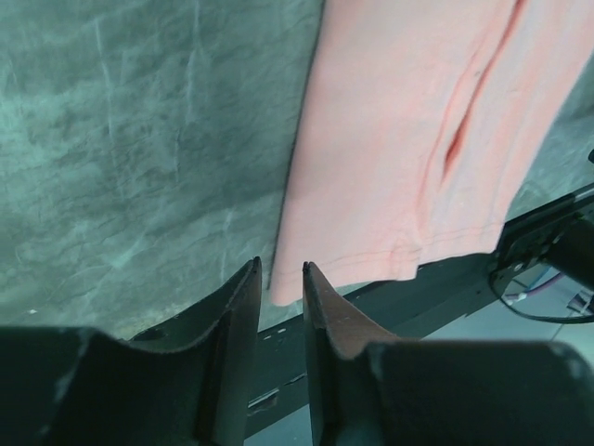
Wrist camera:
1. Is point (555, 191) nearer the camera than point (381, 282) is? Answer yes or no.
no
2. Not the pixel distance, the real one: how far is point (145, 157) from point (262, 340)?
153 millimetres
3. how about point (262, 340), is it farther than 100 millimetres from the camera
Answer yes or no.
yes
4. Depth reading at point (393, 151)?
214 millimetres
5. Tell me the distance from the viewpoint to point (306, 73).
160 millimetres
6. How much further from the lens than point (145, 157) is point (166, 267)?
34 millimetres
